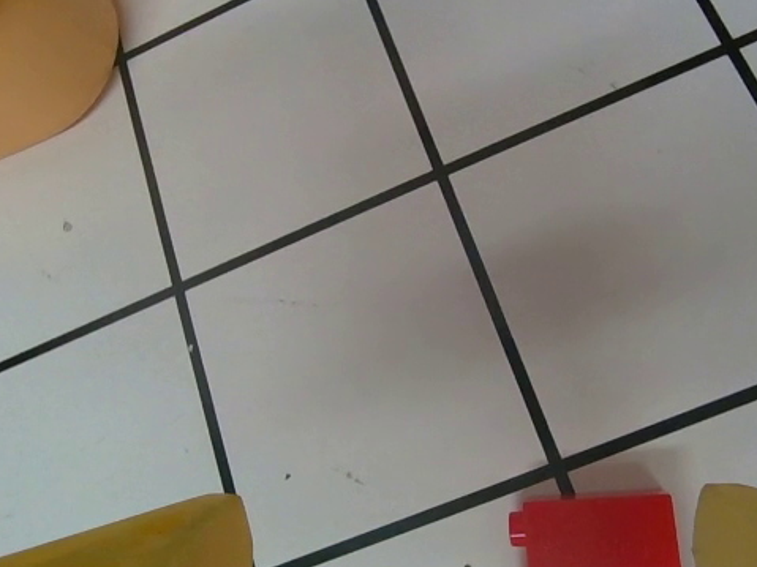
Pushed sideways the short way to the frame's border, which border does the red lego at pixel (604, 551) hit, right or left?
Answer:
right
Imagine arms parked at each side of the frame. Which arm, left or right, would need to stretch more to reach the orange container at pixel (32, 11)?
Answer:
right
